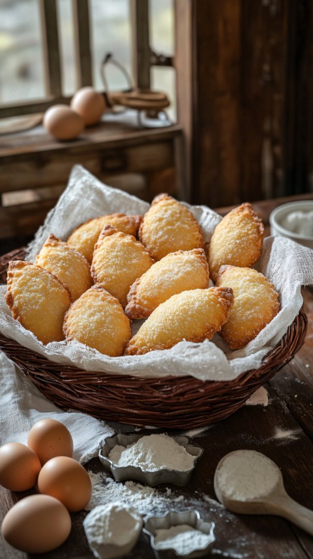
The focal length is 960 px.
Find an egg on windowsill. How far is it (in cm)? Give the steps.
Pixel: (63, 122)
Opposite edges: (44, 114), (82, 131)
Apparent span = √((82 − 44)² + (131 − 114)²) = 42 px
True span ≈ 6.5 cm
Distance from the camera = focal length × true span / apparent span = 960 × 6.5 / 42 = 148.6 cm
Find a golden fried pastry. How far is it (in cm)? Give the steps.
Pixel: (182, 319)
Opposite edges: (125, 349), (232, 296)
Apparent span = √((232 − 125)² + (349 − 296)²) = 119 px
True span ≈ 10.7 cm
Distance from the camera = focal length × true span / apparent span = 960 × 10.7 / 119 = 86.3 cm
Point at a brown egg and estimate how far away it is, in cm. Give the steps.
Pixel: (66, 483)
Opposite edges: (45, 464), (87, 502)
Apparent span = √((87 − 45)² + (502 − 464)²) = 57 px
True span ≈ 4.6 cm
Distance from the camera = focal length × true span / apparent span = 960 × 4.6 / 57 = 77.5 cm
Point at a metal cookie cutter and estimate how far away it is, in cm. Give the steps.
Pixel: (138, 471)
Opposite edges: (99, 456), (193, 468)
Apparent span = √((193 − 99)² + (468 − 456)²) = 95 px
True span ≈ 7.9 cm
Distance from the camera = focal length × true span / apparent span = 960 × 7.9 / 95 = 79.8 cm
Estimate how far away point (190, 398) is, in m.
0.816
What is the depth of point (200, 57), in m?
1.559
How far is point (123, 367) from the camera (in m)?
0.814
